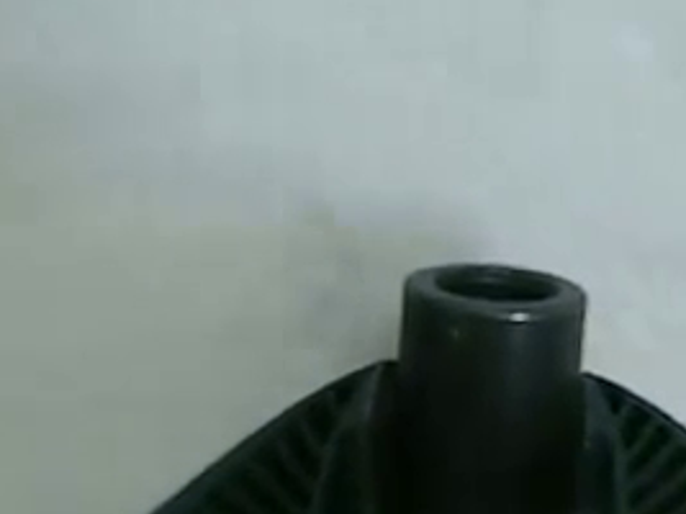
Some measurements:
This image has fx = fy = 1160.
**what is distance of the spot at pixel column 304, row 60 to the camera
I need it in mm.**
Its depth is about 140 millimetres.

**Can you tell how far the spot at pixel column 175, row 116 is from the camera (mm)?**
Its depth is about 145 millimetres.

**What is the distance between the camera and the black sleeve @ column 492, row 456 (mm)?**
That's 118 millimetres.

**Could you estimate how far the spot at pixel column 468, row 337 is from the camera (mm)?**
115 millimetres.

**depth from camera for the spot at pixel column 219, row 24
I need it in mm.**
It's 141 millimetres away.

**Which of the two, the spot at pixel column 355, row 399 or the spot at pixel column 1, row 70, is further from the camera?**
The farther one is the spot at pixel column 1, row 70.

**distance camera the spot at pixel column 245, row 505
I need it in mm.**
Around 108 millimetres.

